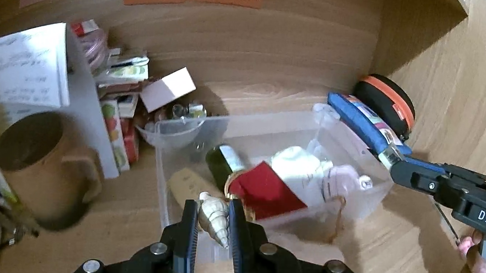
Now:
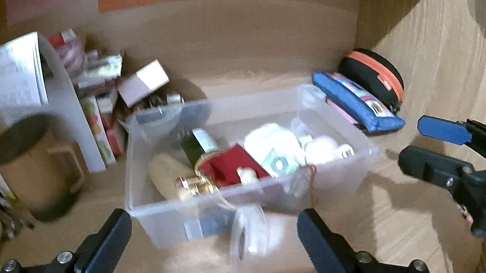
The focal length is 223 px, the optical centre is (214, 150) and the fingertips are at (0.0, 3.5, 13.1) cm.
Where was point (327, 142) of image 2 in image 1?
[349, 171]
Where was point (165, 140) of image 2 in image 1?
[184, 151]
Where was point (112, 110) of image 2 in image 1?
[133, 116]
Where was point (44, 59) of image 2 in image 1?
[67, 54]
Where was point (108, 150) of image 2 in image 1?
[123, 157]
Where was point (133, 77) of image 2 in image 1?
[158, 82]
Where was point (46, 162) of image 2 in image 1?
[60, 168]
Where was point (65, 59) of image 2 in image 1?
[87, 54]
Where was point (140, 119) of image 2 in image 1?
[162, 128]
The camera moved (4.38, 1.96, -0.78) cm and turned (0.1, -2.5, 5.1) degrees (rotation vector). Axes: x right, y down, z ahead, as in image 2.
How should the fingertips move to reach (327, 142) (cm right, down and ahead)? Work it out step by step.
Same point in image 1: (349, 171)
Lens distortion: too large to triangulate
Depth by eye ≈ 22.7 cm
Right of the camera ≈ 12.6 cm
Down from the camera ≈ -0.9 cm
From the fingertips = (right, down, depth) - fingertips = (12.6, -0.9, 22.7) - (0.0, 3.5, 13.1) = (12.6, -4.4, 9.6) cm
Is that point where the fingertips would close? no
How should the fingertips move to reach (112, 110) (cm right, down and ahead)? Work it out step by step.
Same point in image 1: (133, 116)
Lens distortion: too large to triangulate
Depth by eye ≈ 26.7 cm
Right of the camera ≈ -13.5 cm
Down from the camera ≈ -5.3 cm
From the fingertips = (right, down, depth) - fingertips = (-13.5, -5.3, 26.7) - (0.0, 3.5, 13.1) = (-13.5, -8.8, 13.6) cm
Is that point where the fingertips would close? no
